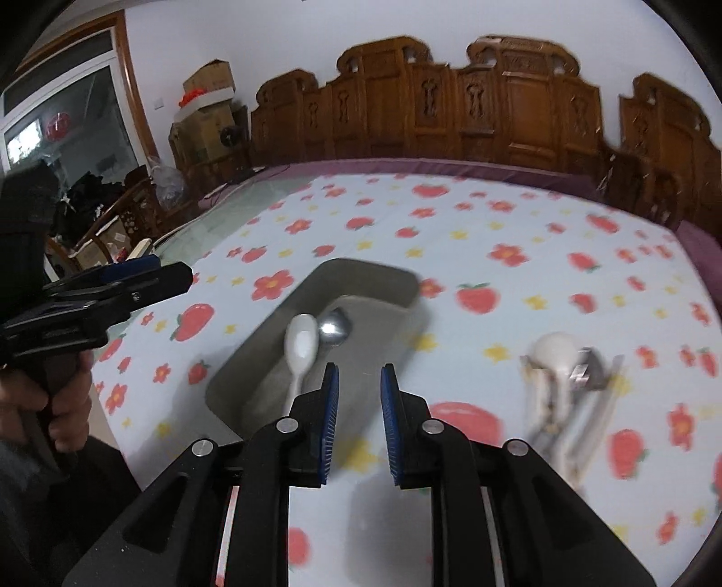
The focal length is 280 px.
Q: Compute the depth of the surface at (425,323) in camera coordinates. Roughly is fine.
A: 0.29m
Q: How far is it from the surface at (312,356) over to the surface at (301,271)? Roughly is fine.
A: 0.18m
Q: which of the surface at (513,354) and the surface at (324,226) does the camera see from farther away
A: the surface at (324,226)
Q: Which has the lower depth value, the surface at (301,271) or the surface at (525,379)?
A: the surface at (525,379)
